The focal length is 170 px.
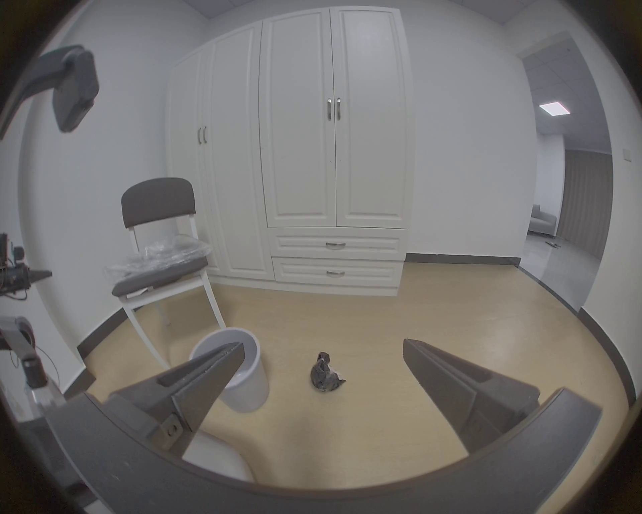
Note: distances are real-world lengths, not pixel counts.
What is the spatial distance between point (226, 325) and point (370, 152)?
116.6cm

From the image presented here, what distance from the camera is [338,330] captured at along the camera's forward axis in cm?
82.5

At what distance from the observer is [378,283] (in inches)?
40.14

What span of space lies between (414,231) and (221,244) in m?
1.52

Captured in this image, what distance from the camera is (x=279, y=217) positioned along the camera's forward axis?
948 millimetres

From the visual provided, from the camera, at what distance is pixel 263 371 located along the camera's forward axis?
49.4 centimetres

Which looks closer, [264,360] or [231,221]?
[264,360]

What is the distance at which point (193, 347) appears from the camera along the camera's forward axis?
683mm

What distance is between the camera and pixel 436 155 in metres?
1.11

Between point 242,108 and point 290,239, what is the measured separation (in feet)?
2.62

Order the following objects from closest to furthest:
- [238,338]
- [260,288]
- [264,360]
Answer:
[238,338], [264,360], [260,288]

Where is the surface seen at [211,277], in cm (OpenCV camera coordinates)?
(-86.7, 15.5, 122.2)

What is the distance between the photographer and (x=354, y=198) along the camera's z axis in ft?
2.79

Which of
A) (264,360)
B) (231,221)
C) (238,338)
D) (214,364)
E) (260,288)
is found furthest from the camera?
(260,288)

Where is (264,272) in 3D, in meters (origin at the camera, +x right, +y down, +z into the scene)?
(-0.373, 0.100, 1.117)

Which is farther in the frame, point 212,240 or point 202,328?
point 212,240

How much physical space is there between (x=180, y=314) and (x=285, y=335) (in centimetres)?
74.5

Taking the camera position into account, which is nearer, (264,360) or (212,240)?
(264,360)

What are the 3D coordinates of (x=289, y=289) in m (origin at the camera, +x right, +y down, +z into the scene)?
(-0.217, 0.216, 1.149)

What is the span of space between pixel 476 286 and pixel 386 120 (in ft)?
4.30

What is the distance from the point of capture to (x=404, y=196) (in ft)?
2.63

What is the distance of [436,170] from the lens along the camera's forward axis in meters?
1.16

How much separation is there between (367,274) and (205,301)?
1.09 meters
